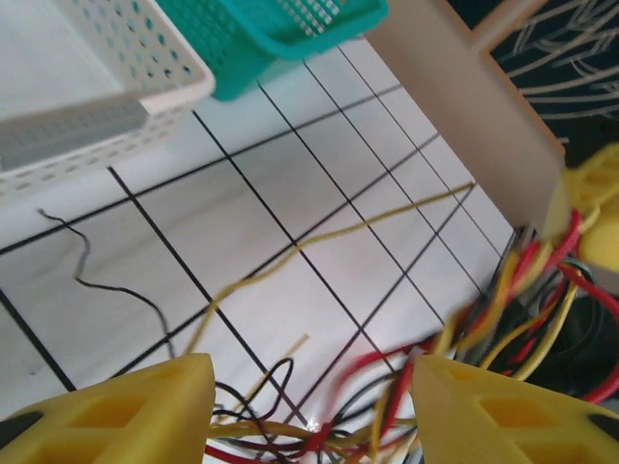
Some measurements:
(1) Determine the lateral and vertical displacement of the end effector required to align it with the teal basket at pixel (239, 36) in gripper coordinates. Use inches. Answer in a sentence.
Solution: To line the gripper up with the teal basket at pixel (239, 36) in its own frame, it should move 2 in to the left and 3 in up.
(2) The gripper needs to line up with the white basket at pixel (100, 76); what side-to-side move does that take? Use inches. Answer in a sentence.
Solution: Seen from the wrist camera, the white basket at pixel (100, 76) is offset from the fingertips by 7 in to the left.
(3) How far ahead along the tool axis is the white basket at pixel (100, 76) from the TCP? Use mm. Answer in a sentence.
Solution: Ignoring sideways offset, the white basket at pixel (100, 76) is ahead of the fingertips along the gripper's axis by 264 mm.
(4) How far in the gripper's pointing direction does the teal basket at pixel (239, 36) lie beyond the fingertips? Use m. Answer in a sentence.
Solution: Moving straight along its axis, the tool tip reaches the level of the teal basket at pixel (239, 36) after 0.27 m.
